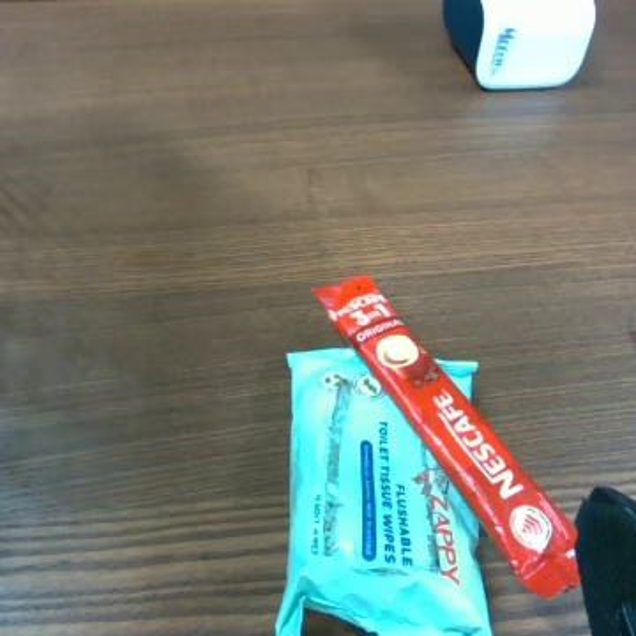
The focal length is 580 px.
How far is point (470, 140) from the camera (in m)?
0.407
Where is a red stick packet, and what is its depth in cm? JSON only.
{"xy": [532, 530], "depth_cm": 19.8}
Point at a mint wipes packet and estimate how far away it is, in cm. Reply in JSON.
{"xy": [382, 567], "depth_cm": 18.9}
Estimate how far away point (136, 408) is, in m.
0.263
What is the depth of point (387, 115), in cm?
42.3
